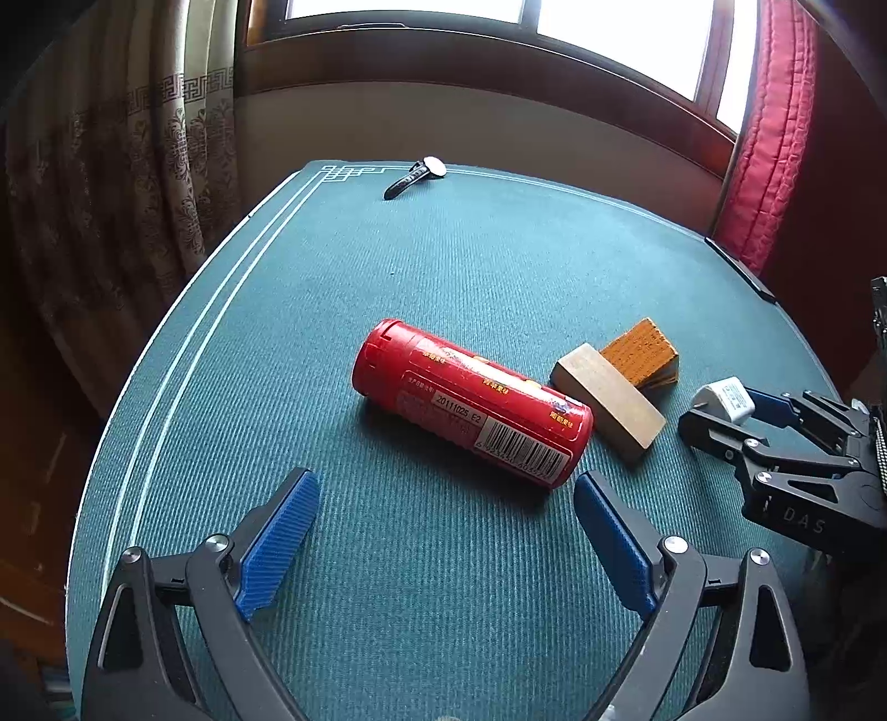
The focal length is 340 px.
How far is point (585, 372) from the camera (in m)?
0.150
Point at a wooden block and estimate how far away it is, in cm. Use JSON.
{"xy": [626, 419], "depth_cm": 13.4}
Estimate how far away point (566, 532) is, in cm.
11.4
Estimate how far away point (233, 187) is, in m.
0.502
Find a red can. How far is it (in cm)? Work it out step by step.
Location: (494, 411)
Edges: (360, 348), (582, 453)
Span in the image = √((582 − 360)² + (453 − 348)²) = 246 px
Physical span ≈ 8.8 cm
Distance from the camera = focal length × physical span / span in the image = 340 × 8.8 / 246 = 12.2 cm
